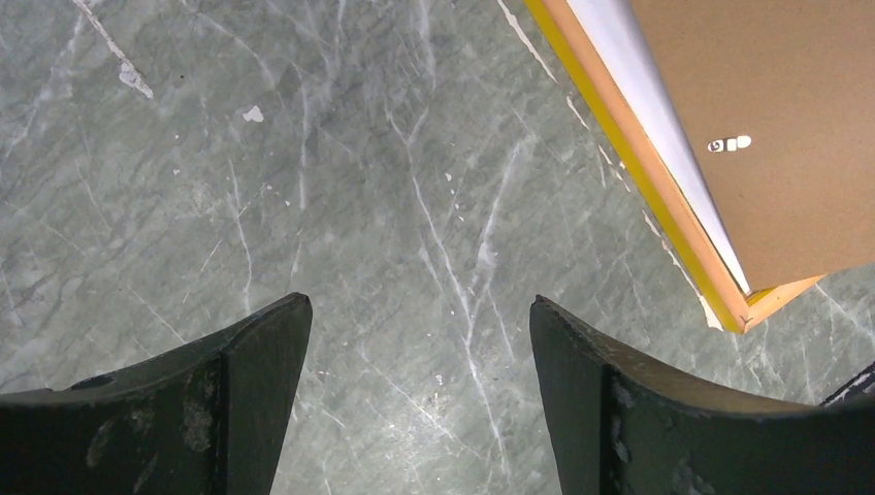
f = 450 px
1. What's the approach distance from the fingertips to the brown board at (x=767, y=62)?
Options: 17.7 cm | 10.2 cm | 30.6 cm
17.7 cm
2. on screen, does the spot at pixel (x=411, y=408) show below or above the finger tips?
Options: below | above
below
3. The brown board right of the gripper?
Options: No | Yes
Yes
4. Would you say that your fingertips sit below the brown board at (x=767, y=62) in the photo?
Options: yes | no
yes
